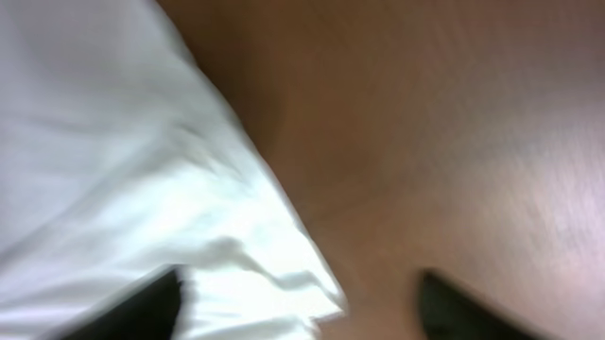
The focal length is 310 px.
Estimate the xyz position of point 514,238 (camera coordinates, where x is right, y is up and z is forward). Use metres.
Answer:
(0.119, -0.039, 0.169)

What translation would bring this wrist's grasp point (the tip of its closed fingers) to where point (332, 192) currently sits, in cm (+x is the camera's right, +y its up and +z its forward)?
(1.9, 2.1, 8.7)

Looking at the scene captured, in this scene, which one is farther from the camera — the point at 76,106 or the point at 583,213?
the point at 76,106

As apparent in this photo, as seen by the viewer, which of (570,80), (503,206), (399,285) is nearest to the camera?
(570,80)

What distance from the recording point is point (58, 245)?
24.1cm

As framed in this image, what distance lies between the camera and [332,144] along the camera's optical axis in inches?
6.82

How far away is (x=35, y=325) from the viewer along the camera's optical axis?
0.911 feet

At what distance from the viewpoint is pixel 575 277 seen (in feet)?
0.55

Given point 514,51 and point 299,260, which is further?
point 299,260

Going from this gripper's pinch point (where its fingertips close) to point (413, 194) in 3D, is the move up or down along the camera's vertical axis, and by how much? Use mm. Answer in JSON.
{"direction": "up", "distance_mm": 21}

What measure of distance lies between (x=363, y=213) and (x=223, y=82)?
0.11 meters

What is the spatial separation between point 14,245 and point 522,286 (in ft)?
1.22

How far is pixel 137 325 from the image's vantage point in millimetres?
62

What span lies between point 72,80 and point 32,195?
0.10m

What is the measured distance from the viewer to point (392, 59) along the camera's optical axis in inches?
6.07

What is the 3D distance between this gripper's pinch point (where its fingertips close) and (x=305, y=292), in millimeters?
122

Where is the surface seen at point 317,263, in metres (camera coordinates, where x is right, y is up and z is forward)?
(0.011, -0.062, 0.199)

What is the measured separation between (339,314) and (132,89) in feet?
0.65

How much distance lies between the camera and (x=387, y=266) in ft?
0.62

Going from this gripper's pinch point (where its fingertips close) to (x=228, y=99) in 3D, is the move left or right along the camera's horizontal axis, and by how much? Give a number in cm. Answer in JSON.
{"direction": "left", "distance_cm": 4.1}

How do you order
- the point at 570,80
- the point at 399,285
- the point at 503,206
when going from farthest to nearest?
the point at 399,285
the point at 503,206
the point at 570,80

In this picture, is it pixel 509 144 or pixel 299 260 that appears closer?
pixel 509 144

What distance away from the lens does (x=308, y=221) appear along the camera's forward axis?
7.51 inches

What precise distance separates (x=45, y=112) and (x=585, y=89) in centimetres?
31.2

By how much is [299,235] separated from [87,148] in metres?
0.16

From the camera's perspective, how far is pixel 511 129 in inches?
6.03

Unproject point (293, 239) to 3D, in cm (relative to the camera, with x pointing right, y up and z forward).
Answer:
(-0.4, -4.5, 19.7)
